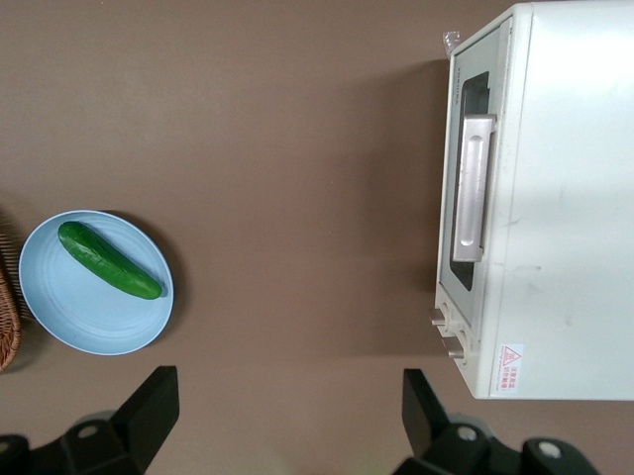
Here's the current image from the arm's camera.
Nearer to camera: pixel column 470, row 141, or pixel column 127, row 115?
pixel column 470, row 141

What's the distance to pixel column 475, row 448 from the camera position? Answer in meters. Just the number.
0.088

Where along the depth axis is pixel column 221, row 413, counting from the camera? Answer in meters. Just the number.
0.633

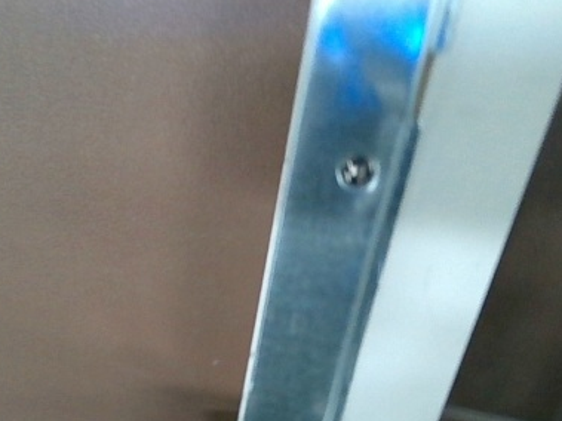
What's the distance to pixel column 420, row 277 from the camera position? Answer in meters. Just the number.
0.129

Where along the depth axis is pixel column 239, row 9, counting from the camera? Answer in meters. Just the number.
0.128

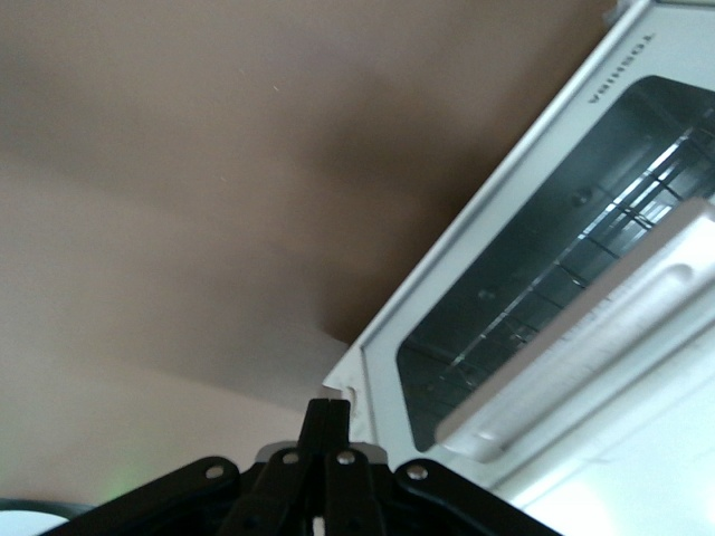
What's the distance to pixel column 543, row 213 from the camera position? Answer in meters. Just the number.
0.302

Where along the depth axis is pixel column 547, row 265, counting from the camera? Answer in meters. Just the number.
0.330

